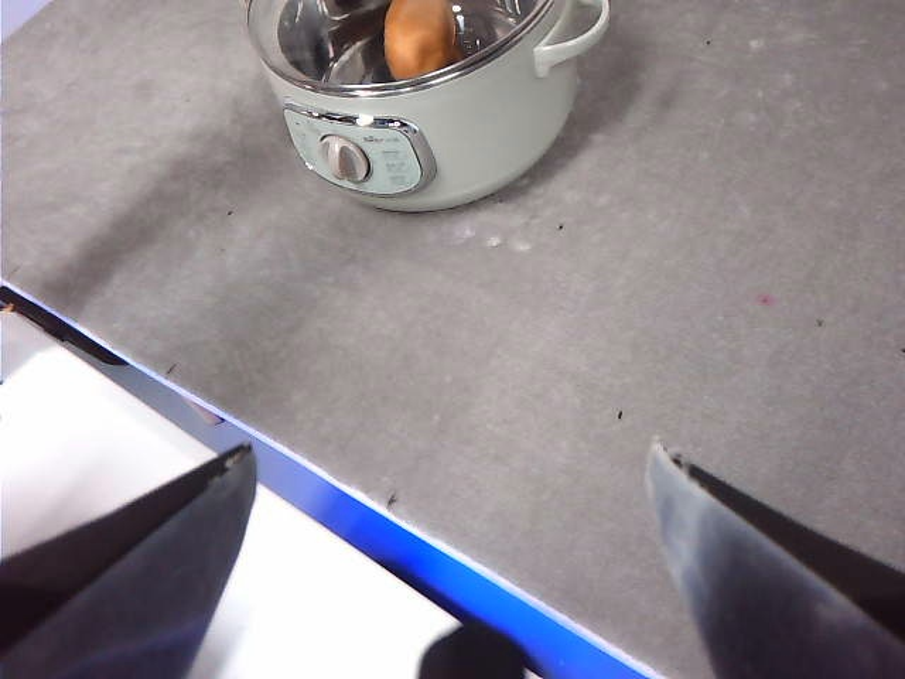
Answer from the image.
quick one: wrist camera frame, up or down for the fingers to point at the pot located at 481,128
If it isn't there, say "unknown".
Up
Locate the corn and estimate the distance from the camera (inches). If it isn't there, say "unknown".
unknown
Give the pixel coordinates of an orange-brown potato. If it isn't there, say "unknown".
420,36
